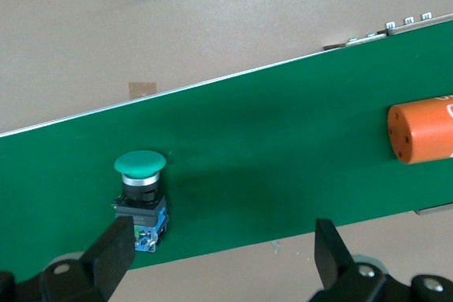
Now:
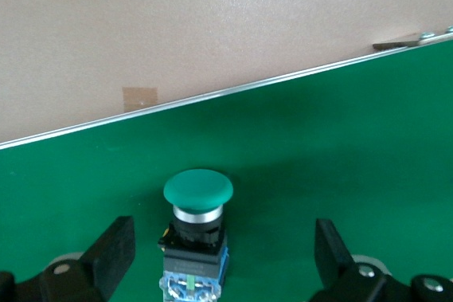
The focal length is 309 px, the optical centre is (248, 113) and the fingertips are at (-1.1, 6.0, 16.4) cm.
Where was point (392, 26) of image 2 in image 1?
[337, 33]
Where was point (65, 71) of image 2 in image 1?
[81, 70]
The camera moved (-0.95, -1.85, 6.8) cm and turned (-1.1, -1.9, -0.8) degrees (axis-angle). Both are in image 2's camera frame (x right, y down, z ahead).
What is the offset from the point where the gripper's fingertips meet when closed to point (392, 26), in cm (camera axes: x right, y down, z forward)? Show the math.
Match in image 1: (337, 33)
Lens distortion: small
Corrected for the turn = (337, 33) rotated by (1.1, 1.9, 0.8) degrees = (350, 27)
Shift in x = 350 − 392 = -42 px
Pixels from centre = 350 − 248 = 102 px
Depth = (focal length × move right − pixels from centre × move ahead) / shift = (309 × (-0.95) − 102 × 6.8) / (-42) = (-293.55 − 693.6) / (-42) = -987.15 / (-42) = 23.5 cm
Right of the camera ≈ 11.1 cm
Down from the camera ≈ -6.7 cm
From the fingertips = (right, down, depth) − fingertips = (11.1, -6.7, 23.5) − (-1.1, 6.0, 16.4) = (12.2, -12.7, 7.1) cm
Between the fingers? no
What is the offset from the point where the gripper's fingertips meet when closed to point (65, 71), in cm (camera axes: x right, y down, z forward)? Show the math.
Match in image 1: (81, 70)
Lens distortion: small
Corrected for the turn = (81, 70) rotated by (1.1, 1.9, 0.8) degrees = (94, 62)
Shift in x = 94 − 65 = 29 px
Pixels from centre = 94 − 248 = -154 px
Depth = (focal length × move right − pixels from centre × move ahead) / shift = (309 × (-0.95) − (-154) × 6.8) / 29 = (-293.55 − (-1047.2)) / 29 = 753.65 / 29 = 26.0 cm
Right of the camera ≈ -15.5 cm
Down from the camera ≈ -3.6 cm
From the fingertips = (right, down, depth) − fingertips = (-15.5, -3.6, 26.0) − (-1.1, 6.0, 16.4) = (-14.4, -9.6, 9.6) cm
Between the fingers? no
